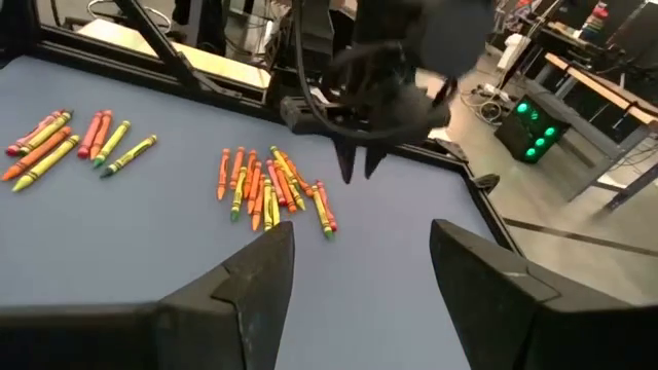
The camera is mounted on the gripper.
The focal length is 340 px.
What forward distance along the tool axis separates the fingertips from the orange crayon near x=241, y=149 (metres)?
0.351 metres
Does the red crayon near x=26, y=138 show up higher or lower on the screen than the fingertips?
higher
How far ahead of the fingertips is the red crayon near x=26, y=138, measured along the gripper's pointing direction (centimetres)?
24.3 centimetres
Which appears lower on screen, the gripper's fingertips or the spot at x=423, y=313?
the spot at x=423, y=313
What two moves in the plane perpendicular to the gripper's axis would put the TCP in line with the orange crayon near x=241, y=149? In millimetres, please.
left: 130 millimetres, down: 64 millimetres
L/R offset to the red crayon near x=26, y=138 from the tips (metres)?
left: 0.325 metres
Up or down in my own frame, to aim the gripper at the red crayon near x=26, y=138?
down
